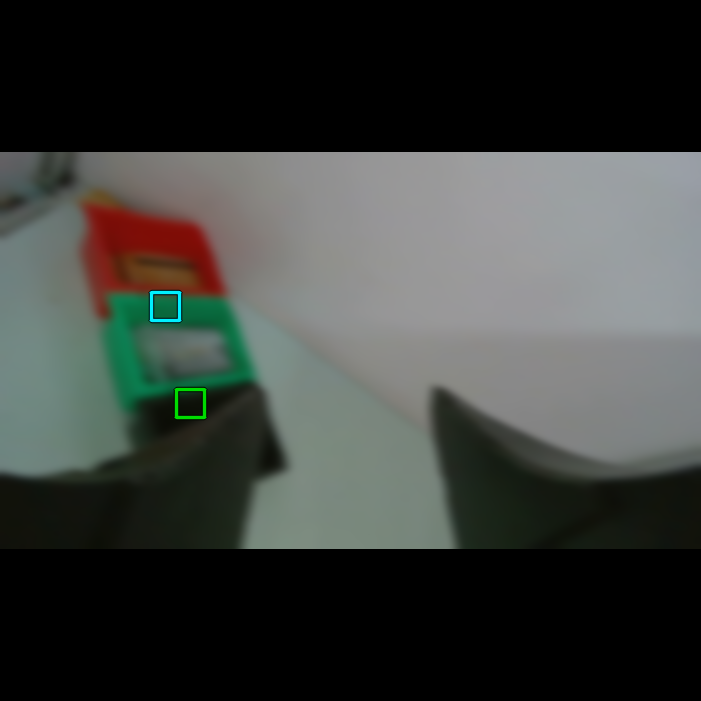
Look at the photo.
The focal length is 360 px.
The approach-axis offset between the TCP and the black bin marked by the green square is 12.5 centimeters.
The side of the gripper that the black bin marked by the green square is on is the left.
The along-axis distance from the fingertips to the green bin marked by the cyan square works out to 23.3 centimeters.
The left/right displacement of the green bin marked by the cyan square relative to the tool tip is 22.2 centimeters left.
